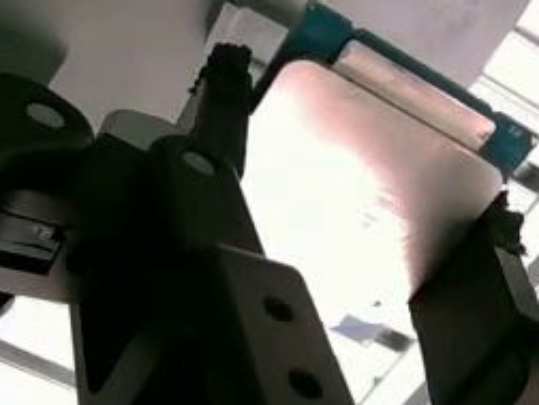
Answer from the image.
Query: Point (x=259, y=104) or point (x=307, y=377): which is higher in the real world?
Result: point (x=307, y=377)
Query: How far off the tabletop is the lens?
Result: around 23.3 cm
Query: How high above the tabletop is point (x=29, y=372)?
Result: around 0.0 cm
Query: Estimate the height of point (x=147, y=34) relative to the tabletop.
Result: around 0.0 cm
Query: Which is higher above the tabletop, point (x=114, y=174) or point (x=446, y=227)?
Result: point (x=114, y=174)
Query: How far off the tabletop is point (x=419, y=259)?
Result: around 11.4 cm
